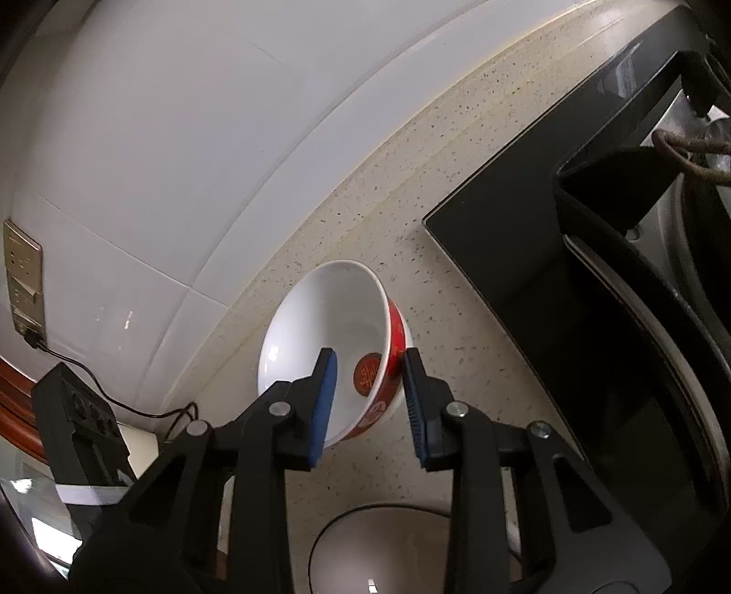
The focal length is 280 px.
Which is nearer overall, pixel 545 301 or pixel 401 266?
pixel 545 301

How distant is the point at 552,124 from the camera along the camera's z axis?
16.6cm

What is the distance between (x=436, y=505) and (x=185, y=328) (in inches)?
13.71

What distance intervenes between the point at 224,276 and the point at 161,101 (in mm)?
203

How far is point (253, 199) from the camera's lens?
24.9cm

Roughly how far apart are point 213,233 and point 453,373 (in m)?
0.256

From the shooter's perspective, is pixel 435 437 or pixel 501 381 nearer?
pixel 435 437

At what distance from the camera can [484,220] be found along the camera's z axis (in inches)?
6.80

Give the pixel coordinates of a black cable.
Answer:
(114, 402)

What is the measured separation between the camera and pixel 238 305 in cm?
30.9

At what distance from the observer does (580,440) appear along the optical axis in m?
0.085

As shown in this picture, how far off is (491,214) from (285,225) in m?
0.198

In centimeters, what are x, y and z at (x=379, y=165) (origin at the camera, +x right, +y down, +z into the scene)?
(1.2, -11.9, 25.0)

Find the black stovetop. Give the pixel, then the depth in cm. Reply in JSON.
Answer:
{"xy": [526, 220], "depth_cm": 15.3}

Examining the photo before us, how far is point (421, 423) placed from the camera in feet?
0.251

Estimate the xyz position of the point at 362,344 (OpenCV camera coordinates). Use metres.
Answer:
(-0.003, 0.032, 0.165)

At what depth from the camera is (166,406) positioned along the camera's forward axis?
0.401 m

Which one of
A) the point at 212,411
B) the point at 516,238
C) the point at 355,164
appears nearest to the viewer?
the point at 516,238

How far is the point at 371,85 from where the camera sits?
21.0 centimetres
